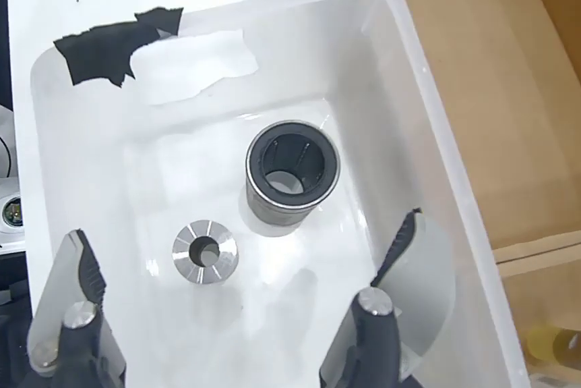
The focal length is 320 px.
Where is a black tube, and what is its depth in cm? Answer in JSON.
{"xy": [285, 205], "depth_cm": 17.1}
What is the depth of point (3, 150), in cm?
87.7
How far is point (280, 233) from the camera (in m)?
0.24
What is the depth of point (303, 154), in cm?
19.8
